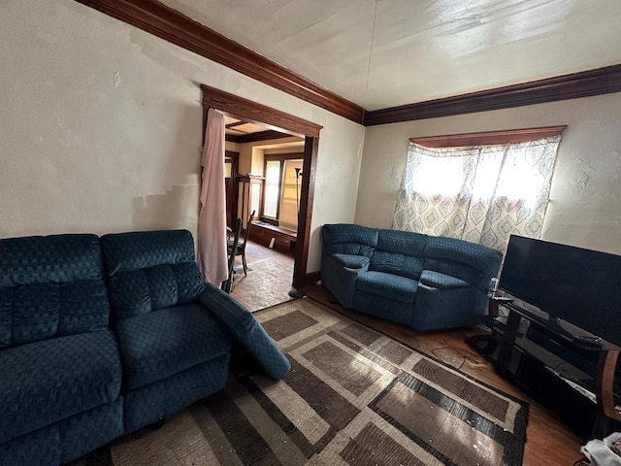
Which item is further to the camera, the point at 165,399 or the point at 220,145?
the point at 220,145

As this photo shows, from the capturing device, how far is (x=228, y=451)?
1320 mm

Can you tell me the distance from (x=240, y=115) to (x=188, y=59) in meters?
0.56

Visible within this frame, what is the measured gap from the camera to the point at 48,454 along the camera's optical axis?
1104 mm

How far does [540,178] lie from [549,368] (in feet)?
5.67

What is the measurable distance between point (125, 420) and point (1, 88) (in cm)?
200

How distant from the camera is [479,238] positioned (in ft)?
9.55

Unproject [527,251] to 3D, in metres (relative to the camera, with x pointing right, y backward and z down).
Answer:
(1.89, -2.19, 0.16)

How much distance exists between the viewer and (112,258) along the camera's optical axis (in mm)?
1719

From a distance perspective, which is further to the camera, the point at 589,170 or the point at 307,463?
the point at 589,170

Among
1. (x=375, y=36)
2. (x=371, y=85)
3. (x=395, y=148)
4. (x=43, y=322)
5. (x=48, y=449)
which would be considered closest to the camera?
(x=48, y=449)

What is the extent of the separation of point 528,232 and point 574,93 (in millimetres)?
1297

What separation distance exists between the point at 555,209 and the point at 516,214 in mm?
291

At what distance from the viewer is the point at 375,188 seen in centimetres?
378

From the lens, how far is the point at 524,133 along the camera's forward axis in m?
2.56

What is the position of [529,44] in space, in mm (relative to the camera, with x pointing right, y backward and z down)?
(1624, -1870, -1401)

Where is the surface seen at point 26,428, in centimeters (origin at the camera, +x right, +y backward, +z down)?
(-114, -101, 78)

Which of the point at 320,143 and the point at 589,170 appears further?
the point at 320,143

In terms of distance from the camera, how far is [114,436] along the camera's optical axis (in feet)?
4.17

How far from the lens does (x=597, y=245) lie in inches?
86.9

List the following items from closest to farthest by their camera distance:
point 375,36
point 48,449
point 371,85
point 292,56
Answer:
point 48,449, point 375,36, point 292,56, point 371,85

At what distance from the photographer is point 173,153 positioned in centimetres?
214

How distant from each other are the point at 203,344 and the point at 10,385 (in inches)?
29.6
